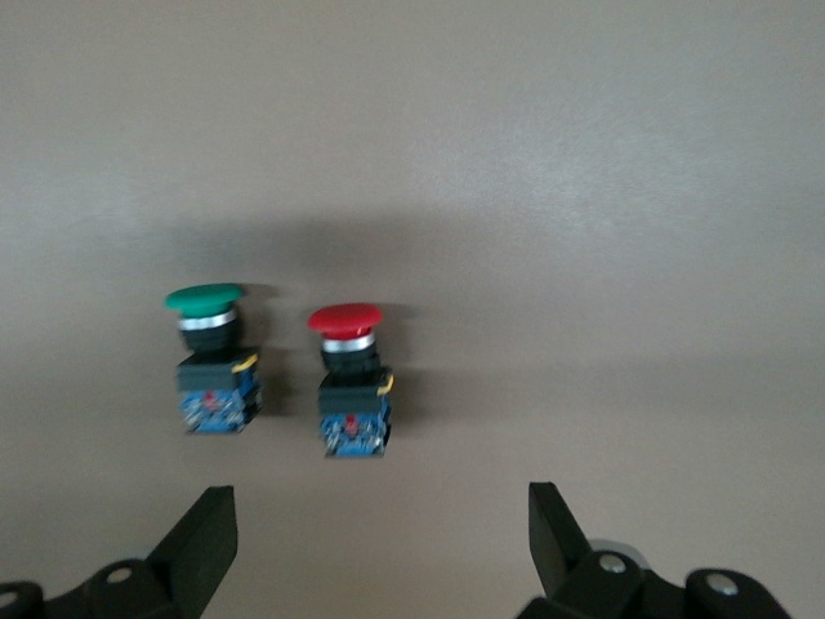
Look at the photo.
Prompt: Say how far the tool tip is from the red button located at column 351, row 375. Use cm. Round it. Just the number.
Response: 11

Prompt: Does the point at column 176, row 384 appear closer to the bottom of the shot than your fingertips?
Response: no

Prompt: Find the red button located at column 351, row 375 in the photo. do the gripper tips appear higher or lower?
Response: lower

